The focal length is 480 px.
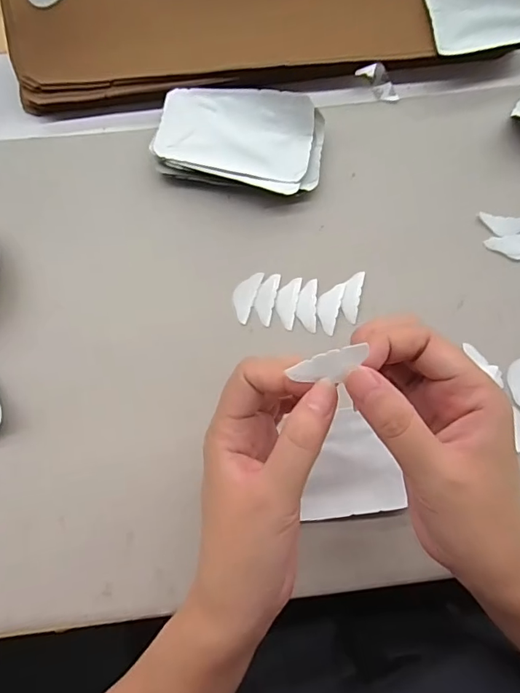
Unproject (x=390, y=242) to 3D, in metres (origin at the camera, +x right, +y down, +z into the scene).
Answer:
(0.101, -0.081, 0.371)

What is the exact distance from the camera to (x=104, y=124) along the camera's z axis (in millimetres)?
393

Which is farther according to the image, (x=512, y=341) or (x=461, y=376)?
(x=512, y=341)

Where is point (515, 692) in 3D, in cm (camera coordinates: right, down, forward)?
(14.0, 18.9, 26.3)

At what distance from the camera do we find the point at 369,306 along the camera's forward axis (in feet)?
1.17

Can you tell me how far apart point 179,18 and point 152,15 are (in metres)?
0.02

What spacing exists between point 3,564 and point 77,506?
0.06 m

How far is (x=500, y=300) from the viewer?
0.36 metres

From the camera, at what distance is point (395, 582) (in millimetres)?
307

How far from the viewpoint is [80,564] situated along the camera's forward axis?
0.31 m

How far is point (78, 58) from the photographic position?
1.230 ft

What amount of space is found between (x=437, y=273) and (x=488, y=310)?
0.05 meters

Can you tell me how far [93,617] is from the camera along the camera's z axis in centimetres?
30.5

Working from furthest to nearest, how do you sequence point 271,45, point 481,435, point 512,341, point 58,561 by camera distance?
point 271,45, point 512,341, point 58,561, point 481,435

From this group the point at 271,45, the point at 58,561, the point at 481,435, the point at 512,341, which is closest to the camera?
the point at 481,435

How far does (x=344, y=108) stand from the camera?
0.39m

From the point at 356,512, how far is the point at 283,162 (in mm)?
260

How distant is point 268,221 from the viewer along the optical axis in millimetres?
371

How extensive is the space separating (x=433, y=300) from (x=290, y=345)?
0.11m

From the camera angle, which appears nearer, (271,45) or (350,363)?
(350,363)

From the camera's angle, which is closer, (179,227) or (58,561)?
(58,561)

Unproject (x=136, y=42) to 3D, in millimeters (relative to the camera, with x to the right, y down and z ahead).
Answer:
(-99, -244, 379)

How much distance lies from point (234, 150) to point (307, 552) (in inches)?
11.69
